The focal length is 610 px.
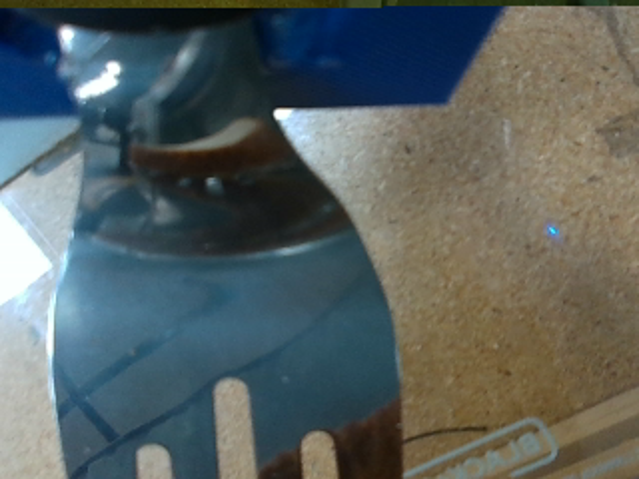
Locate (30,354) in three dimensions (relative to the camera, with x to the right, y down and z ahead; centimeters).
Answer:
(-11.1, 4.4, 22.9)

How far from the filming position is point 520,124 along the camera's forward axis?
0.183 m

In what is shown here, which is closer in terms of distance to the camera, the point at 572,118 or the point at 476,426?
the point at 572,118

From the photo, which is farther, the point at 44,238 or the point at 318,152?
the point at 44,238

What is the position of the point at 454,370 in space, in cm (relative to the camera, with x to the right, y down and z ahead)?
(4.2, 4.5, 20.5)

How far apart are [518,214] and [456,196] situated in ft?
0.064

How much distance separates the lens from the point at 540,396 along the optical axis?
0.663 feet

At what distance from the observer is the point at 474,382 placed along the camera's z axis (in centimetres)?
20.4

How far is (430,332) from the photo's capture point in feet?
0.665

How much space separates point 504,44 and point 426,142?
0.035 m

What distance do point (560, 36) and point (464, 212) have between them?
57 millimetres

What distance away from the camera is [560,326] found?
0.195 metres

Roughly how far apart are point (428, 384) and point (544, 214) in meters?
0.068

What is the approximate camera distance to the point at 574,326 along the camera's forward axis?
195 millimetres

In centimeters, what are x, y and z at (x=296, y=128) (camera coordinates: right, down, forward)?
(-1.0, -3.4, 19.4)

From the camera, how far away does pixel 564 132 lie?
0.596 ft

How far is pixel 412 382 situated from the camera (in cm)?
20.8

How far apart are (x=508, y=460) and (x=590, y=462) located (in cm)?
1.8

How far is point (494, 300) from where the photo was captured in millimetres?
197

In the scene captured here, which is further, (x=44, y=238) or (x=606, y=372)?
(x=44, y=238)

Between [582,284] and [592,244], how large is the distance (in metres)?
0.013
